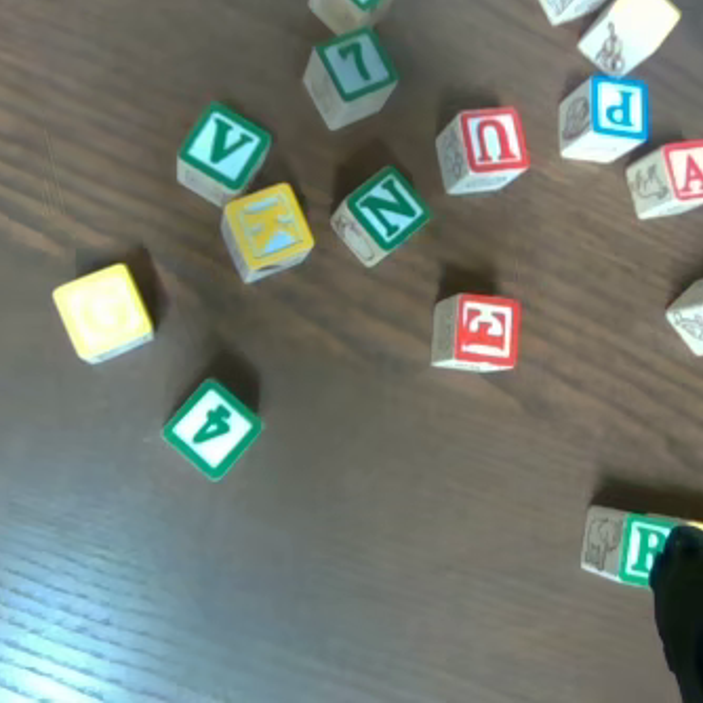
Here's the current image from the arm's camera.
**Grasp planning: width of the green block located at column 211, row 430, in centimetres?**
Just about 2.9 cm.

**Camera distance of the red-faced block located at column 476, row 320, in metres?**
Maybe 0.298 m.

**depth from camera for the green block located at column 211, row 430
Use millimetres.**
The green block located at column 211, row 430 sits about 271 mm away.

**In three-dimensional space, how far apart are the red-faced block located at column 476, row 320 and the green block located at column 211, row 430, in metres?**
Estimated: 0.123 m.

